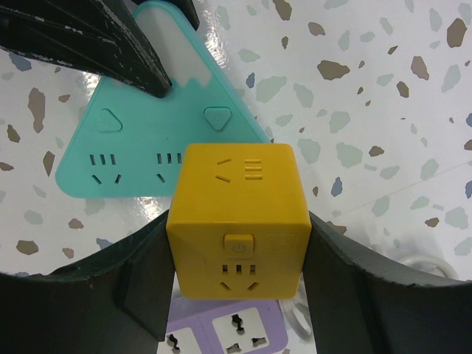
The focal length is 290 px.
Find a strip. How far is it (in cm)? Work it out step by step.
Location: (147, 155)
Endpoints: (58, 166), (217, 64)
Apparent span = sqrt((217 - 58)**2 + (166 - 64)**2) = 189 px
Physical span ~ 11.8 cm
Depth = focal length * physical span / apparent span = 290 * 11.8 / 189 = 18.1 cm
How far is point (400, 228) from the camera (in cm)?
24.5
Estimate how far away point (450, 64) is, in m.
0.226
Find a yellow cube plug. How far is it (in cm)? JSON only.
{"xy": [237, 214], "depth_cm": 11.5}
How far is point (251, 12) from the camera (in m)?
0.209
